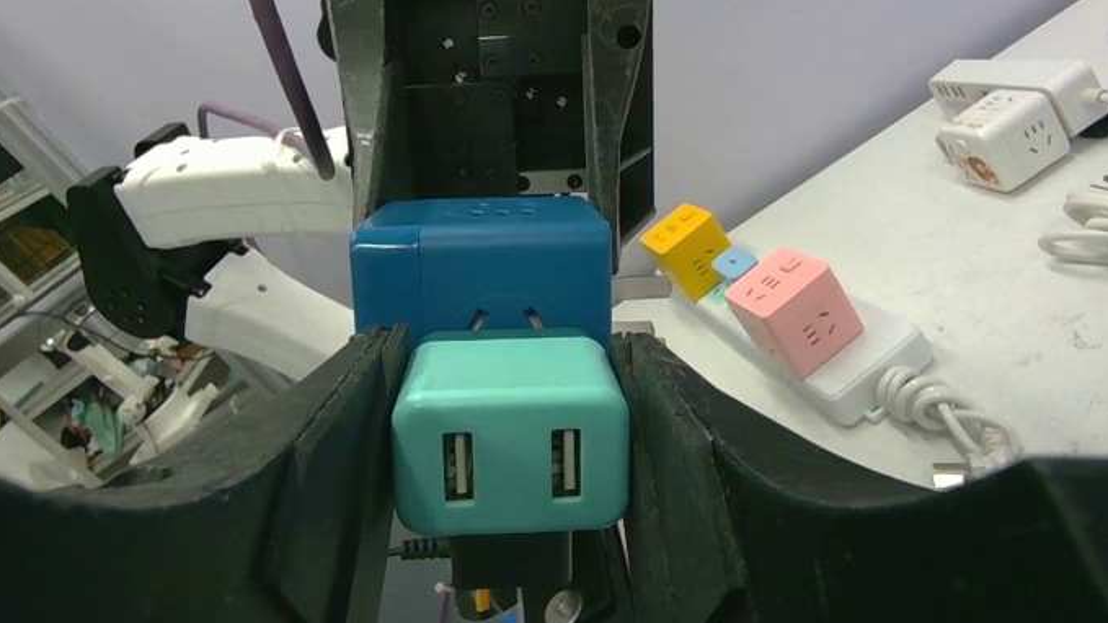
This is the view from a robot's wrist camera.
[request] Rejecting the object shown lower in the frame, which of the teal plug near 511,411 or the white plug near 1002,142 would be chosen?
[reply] the white plug
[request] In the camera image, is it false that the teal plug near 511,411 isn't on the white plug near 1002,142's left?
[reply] yes
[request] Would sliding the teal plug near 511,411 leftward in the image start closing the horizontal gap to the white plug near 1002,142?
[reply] no
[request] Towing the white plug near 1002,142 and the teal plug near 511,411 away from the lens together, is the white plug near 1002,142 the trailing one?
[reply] no
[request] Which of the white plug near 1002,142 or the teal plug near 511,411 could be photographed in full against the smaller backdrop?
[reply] the teal plug
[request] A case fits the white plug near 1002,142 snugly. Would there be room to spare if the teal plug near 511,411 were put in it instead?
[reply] yes
